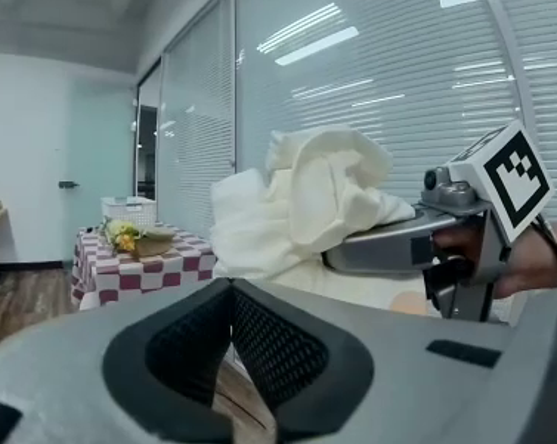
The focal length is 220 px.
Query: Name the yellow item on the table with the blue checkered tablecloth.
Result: The checkered tablecloth is red and white, not blue, and the yellow item on it looks like flowers.
Query: How far does the surface at 244,33 lie from the point of view of this shot in mm? Return JSON.
Result: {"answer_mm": 906}
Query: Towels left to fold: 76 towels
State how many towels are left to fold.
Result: 76 towels
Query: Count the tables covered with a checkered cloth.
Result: There is one table covered with a checkered cloth.
Query: Please report the distance between the lens and the basket at 127,213. [mm] Return JSON.
Result: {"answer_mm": 943}
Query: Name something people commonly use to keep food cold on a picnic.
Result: A cooler with ice packs
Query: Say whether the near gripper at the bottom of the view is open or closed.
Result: Closed, with the fingertips meeting.
Query: Say the depth of the surface at 28,186. [mm] Return JSON.
Result: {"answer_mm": 1443}
